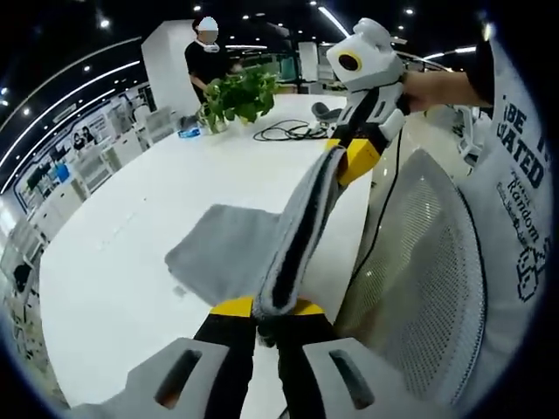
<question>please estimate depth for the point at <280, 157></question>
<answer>55.8 cm.</answer>
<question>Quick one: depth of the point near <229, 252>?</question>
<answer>31.2 cm.</answer>
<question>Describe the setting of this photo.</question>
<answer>It is an indoor open office-like space with a dark ceiling and bright lights.</answer>
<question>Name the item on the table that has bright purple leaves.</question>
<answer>The plant's leaves are green, not purple.</answer>
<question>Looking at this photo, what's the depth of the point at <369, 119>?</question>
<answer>15.0 cm.</answer>
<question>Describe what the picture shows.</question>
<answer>Two grippers with yellow parts hold a grey cloth over a white table, with a leafy plant, dark cables and a standing person further back.</answer>
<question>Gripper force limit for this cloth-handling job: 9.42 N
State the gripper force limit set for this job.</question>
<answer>9.42 N</answer>
